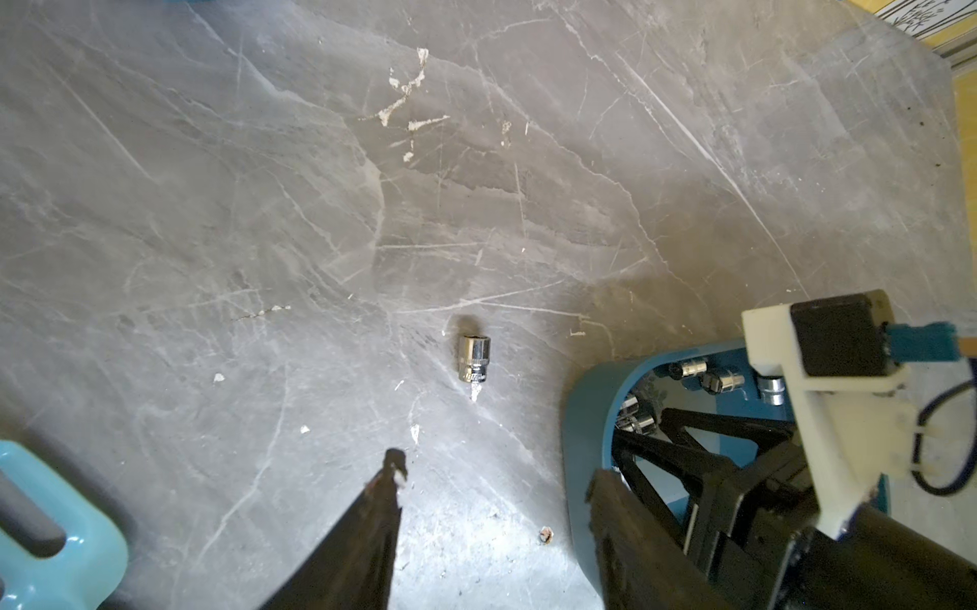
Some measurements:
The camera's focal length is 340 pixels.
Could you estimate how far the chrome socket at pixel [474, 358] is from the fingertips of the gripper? 0.112 m
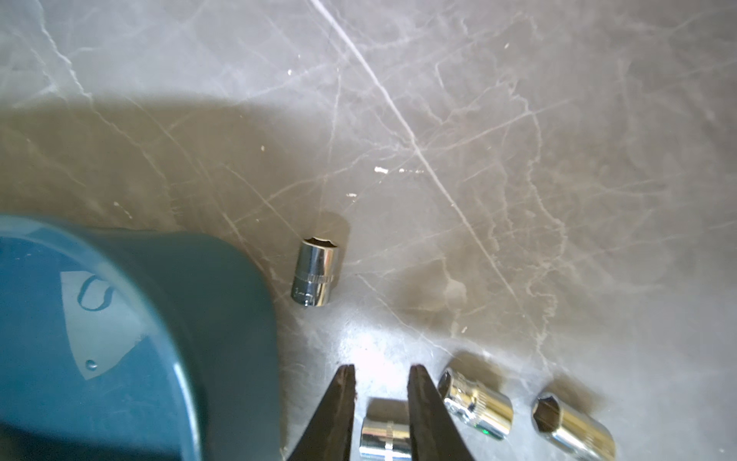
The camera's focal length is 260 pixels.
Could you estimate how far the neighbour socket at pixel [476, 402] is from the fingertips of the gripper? 0.050 m
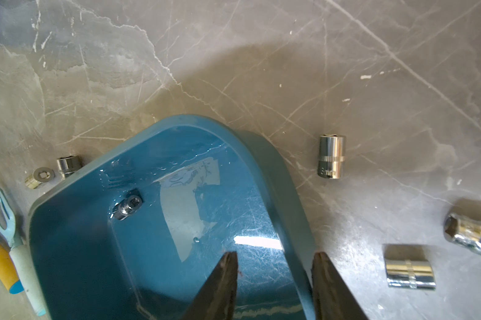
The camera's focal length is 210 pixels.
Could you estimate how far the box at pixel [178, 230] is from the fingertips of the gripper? 0.138 m
